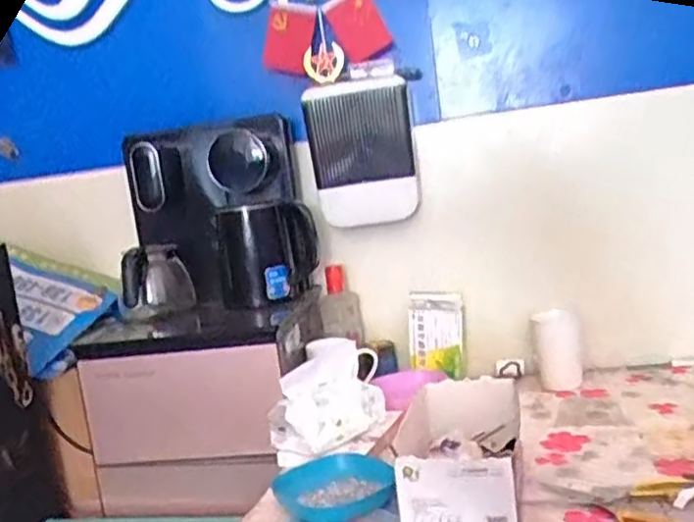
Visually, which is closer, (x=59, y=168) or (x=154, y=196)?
(x=154, y=196)

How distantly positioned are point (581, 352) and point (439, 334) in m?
0.24

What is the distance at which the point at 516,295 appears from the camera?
4.446ft

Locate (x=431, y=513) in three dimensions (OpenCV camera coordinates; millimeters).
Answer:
(87, 258, 724)

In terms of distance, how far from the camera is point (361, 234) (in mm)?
1176

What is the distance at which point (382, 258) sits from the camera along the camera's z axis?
121.0 centimetres

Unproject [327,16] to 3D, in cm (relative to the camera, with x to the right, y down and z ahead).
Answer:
(-3.0, -38.5, 111.6)

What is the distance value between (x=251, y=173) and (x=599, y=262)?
0.64 meters

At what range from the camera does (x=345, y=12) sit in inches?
43.49

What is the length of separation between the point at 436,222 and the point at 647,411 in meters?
0.43

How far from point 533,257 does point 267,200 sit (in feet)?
1.68

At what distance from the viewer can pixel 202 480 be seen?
1010 millimetres

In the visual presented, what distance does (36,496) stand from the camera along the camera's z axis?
1.02 metres

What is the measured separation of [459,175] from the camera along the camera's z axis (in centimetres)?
114.3

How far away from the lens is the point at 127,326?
45.52 inches

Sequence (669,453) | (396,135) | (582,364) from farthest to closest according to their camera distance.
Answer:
(582,364) > (396,135) > (669,453)

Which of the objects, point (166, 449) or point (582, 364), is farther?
point (582, 364)

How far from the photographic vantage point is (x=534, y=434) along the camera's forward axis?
96.5 cm

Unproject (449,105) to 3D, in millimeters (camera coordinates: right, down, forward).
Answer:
(179, -271, 1237)

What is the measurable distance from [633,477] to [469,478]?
23.4 cm

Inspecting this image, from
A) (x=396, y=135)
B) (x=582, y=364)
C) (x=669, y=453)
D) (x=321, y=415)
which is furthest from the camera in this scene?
(x=582, y=364)

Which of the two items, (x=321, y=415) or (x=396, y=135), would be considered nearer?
(x=321, y=415)

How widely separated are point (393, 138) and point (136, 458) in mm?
617
